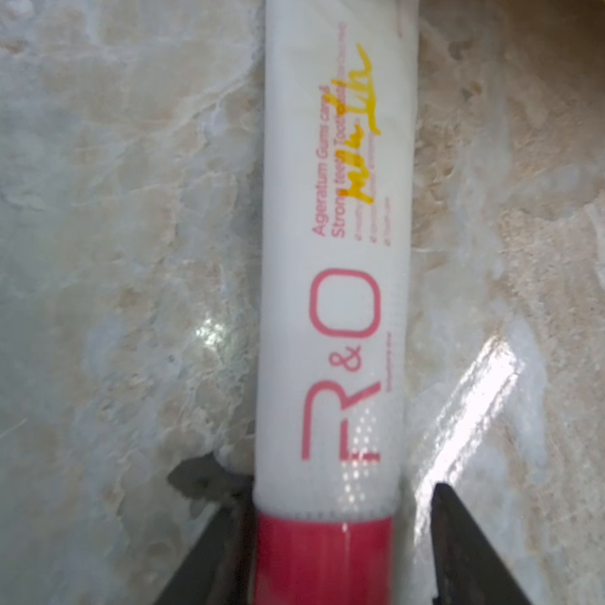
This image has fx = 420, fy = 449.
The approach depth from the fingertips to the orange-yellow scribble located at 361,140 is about 1.6 in.
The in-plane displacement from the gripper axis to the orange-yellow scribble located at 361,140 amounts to 0.1 in right and 2.6 in up.
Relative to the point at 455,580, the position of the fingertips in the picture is higher.
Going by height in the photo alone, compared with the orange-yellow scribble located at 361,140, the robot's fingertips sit lower.
